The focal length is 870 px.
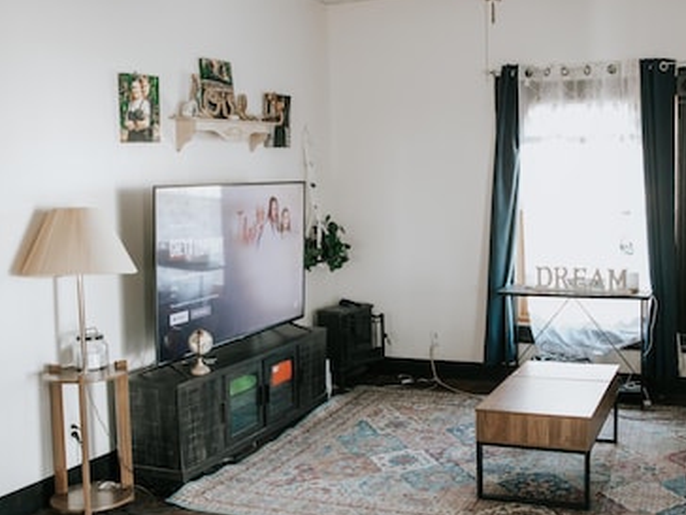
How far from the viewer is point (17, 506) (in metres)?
3.95

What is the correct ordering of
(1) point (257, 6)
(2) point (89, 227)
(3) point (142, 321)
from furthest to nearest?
(1) point (257, 6), (3) point (142, 321), (2) point (89, 227)

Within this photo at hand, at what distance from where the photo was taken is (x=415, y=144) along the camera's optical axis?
6.26 metres

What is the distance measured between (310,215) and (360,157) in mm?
599

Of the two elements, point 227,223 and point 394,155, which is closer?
point 227,223

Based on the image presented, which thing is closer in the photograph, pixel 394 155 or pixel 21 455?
pixel 21 455

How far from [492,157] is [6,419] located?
3.56m

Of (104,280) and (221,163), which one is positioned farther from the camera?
(221,163)

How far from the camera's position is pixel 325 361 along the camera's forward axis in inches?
220

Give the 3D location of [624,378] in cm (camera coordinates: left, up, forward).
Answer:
(-189, -81, 567)

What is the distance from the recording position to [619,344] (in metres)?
5.67

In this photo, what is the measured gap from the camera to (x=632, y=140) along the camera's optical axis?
5.53 meters

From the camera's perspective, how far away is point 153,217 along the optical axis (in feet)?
14.2

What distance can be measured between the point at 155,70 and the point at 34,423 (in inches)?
75.1

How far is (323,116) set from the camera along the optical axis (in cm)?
642

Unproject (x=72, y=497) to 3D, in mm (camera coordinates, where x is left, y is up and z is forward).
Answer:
(1219, -1086, 4041)

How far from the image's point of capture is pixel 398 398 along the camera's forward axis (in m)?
5.79

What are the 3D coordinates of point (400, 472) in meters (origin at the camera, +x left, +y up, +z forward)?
(-0.29, -1.09, 4.36)

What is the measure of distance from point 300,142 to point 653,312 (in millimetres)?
2662

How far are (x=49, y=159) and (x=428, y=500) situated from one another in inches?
91.9

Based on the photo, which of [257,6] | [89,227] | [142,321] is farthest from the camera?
[257,6]

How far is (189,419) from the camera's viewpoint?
428cm

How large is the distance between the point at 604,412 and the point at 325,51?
3.56 m
